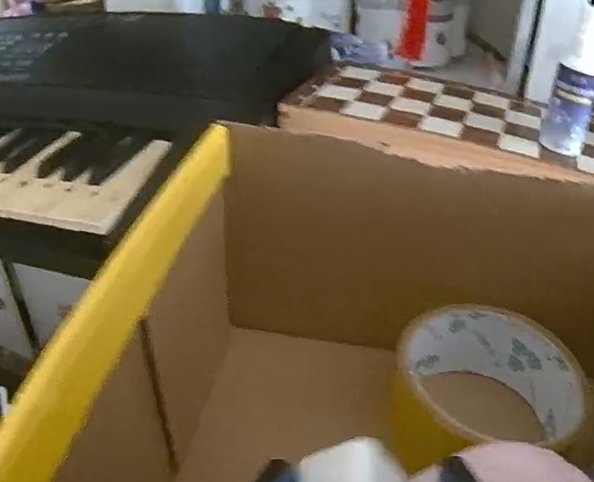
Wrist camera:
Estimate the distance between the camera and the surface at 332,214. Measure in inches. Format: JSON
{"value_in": 10.3}
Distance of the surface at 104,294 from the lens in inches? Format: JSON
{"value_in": 6.2}
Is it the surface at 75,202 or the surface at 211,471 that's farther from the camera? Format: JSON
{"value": "surface at 75,202"}
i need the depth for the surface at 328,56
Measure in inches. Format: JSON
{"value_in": 23.1}
